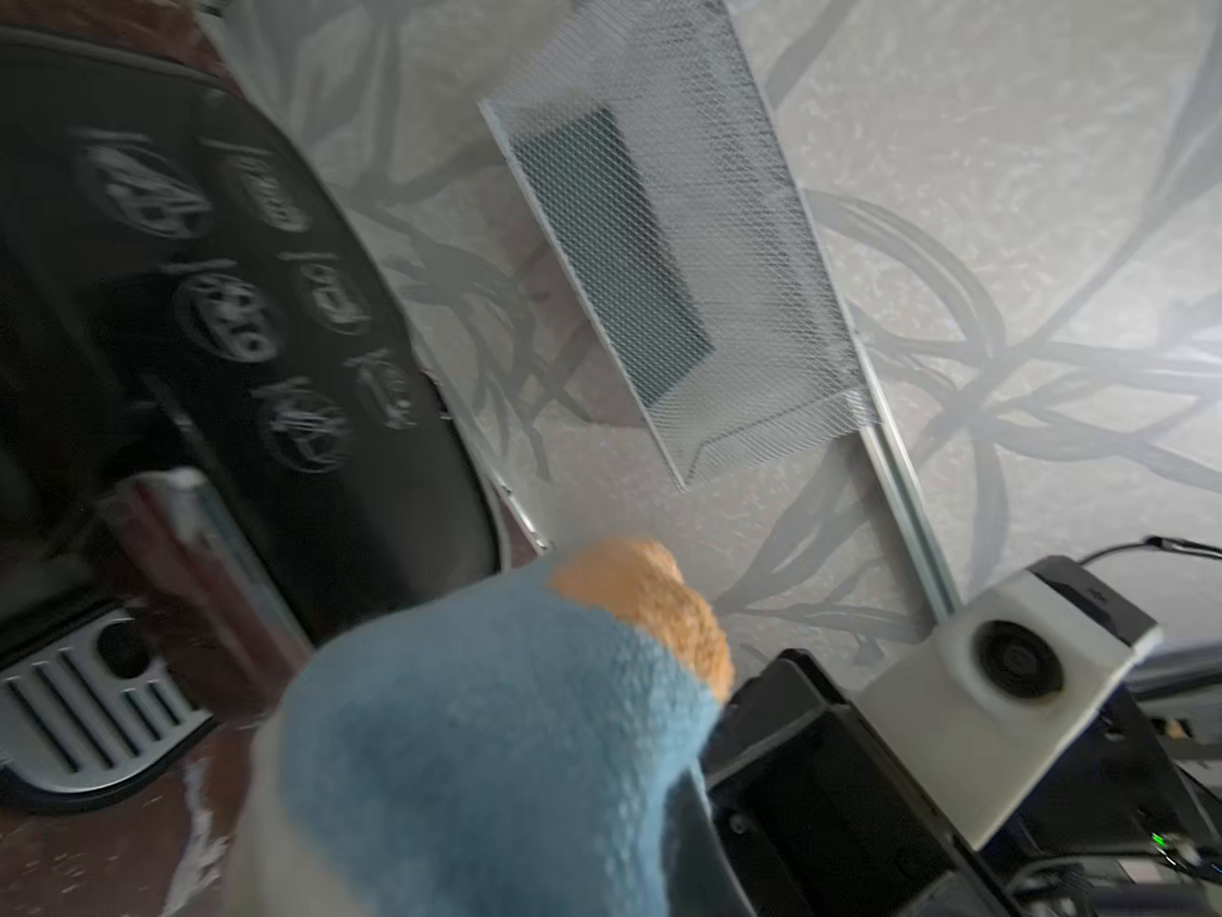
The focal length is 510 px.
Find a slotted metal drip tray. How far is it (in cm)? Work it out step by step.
Pixel: (79, 724)
Opposite edges: (33, 652), (134, 776)
Apparent span = √((134 − 33)² + (776 − 652)²) = 160 px
Real span ≈ 6.9 cm
Distance from the camera = focal length × real span ÷ apparent span = 510 × 6.9 ÷ 160 = 22.0 cm
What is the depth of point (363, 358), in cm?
16.3
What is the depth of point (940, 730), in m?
0.17
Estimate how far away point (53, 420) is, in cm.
11.4
